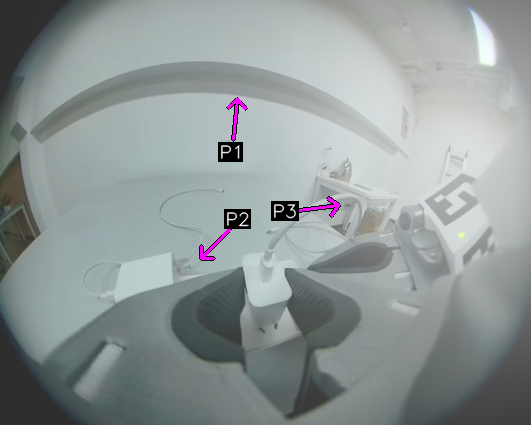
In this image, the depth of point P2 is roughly 188 millimeters.
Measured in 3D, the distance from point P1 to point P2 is 1037 millimeters.
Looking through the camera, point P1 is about 724 millimeters away.
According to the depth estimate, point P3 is 1484 millimeters from the camera.
